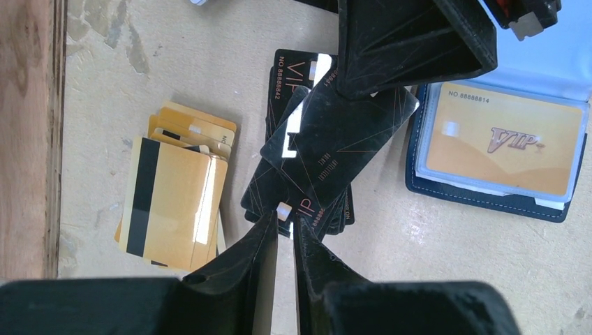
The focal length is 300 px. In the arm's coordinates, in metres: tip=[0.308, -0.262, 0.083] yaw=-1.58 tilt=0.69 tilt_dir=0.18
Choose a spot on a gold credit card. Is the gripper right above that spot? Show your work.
Gold credit card: pixel (504, 141)
Where the gripper would land: (296, 199)
Offset right in the picture ≈ 0.124 m
Offset up in the picture ≈ 0.037 m
Picture right, in the arm's axes = (cos(yaw), sin(yaw)) = (cos(-1.58), sin(-1.58)) = (-0.009, -1.000)
Picture up, in the arm's axes = (-sin(yaw), cos(yaw)) = (1.000, -0.009)
Move = offset right × picture right + offset up × picture up = 0.124 × (-0.009, -1.000) + 0.037 × (1.000, -0.009) = (0.036, -0.124) m
New position = tip + move = (0.308, -0.262) + (0.036, -0.124) = (0.344, -0.386) m
Distance to move = √(0.036² + (-0.124)²) = 0.129 m
Lined up (within 0.02 m)? 0.129 ≥ 0.02, so no
